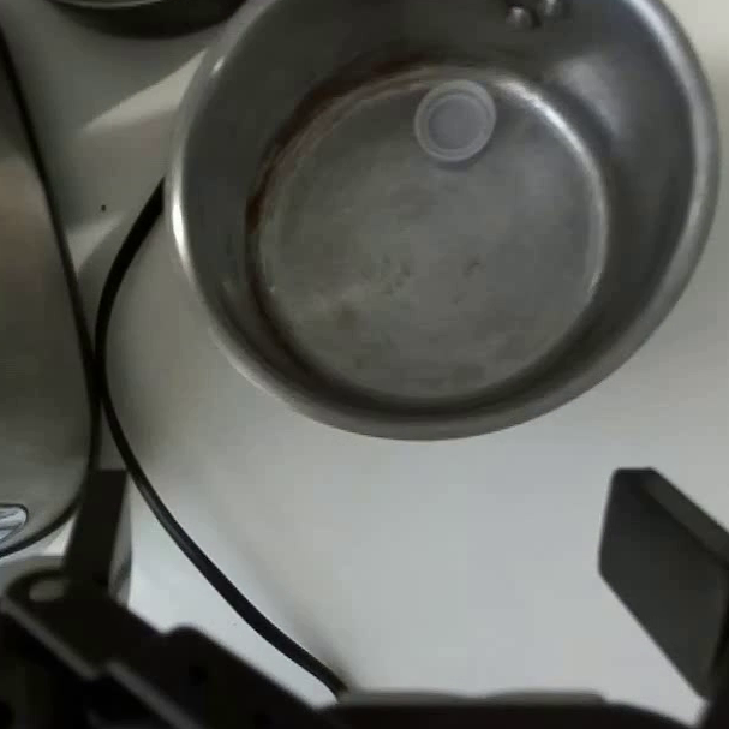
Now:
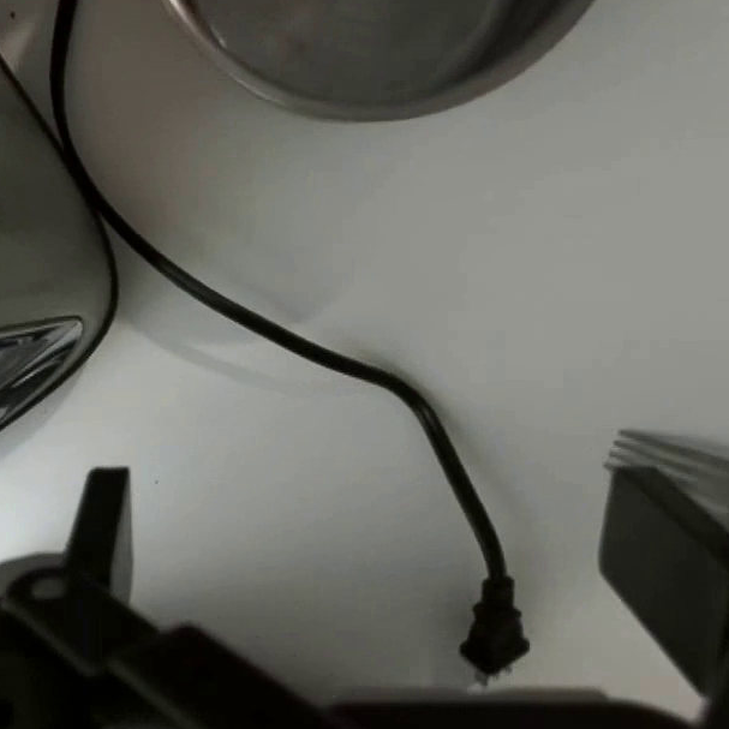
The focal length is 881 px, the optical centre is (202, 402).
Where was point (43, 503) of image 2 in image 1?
out of view
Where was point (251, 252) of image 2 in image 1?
[240, 496]
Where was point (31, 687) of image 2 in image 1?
on the gripper
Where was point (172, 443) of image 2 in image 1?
hidden
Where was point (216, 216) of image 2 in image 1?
[219, 449]
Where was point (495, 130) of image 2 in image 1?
[527, 461]
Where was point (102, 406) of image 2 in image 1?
hidden
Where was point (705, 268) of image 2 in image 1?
out of view
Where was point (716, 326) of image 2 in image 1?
out of view
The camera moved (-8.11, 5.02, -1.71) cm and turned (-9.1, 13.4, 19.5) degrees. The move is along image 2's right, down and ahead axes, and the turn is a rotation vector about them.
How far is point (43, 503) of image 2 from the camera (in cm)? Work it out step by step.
In image 1: out of view, so can't triangulate
Estimated depth ≈ 37.3 cm
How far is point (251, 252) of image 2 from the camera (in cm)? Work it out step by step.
In image 1: (240, 496)
Lens distortion: small
With the camera's turn undone = (240, 496) rotated by (9.1, -13.4, -19.5) degrees = (42, 375)
Parallax in x = 42 - 251 = -209 px
Pixels from centre = 42 - 202 = -160 px
Depth = (focal length * move right - pixels from centre * move ahead) / parallax = (881 * (-8.11) - (-160) * (-1.71)) / (-209) = (-7144.91 - 273.6) / (-209) = -7418.51 / (-209) = 35.5 cm
